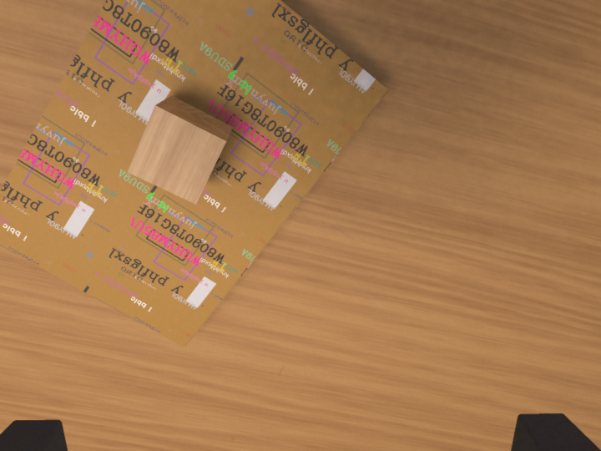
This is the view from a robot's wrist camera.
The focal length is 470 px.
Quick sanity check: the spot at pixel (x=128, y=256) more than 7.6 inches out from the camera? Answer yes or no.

Yes.

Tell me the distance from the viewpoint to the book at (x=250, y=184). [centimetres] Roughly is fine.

28 centimetres.

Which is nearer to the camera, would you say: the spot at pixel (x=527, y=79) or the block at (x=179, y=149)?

The block at (x=179, y=149).

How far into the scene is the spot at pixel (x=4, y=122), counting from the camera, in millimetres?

284 millimetres.

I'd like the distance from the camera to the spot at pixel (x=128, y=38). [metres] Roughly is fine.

0.25 metres.

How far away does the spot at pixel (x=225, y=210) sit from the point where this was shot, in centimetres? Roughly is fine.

29 centimetres.

